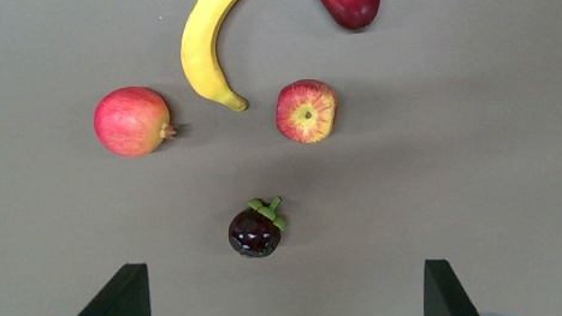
Is the apple located at (306, 111)'s pixel column index in the image higher than the banana located at (217, 27)'s?
[A] no [B] yes
Answer: B
Picture this frame reflected across its vertical center line. On which side of the banana located at (217, 27), right or left, does the apple located at (306, 111) land?
[A] right [B] left
Answer: B
Rotating the picture 90 degrees counterclockwise, which would sit farther left, the banana located at (217, 27) or the apple located at (306, 111)?
[A] the banana [B] the apple
Answer: A
If you swept your eyes down from the top edge of the picture, which of the apple located at (306, 111) or the banana located at (217, 27) would you come to first?
[A] the apple [B] the banana
Answer: B
